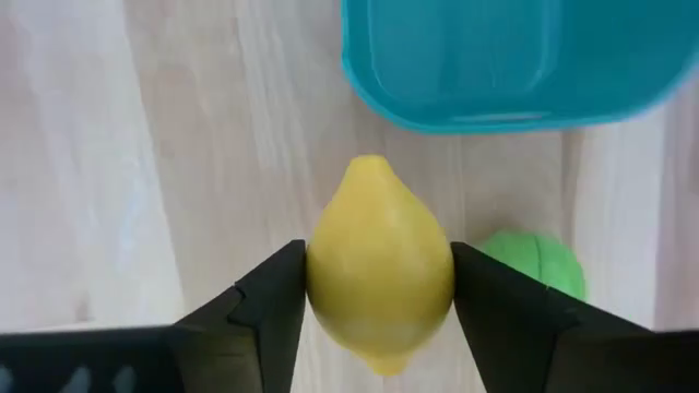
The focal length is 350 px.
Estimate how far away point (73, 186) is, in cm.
16.1
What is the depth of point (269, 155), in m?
0.160
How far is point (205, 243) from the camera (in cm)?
16.7
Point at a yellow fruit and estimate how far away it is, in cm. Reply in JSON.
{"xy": [379, 262], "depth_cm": 9.3}
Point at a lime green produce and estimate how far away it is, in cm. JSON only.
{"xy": [532, 252], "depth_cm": 14.0}
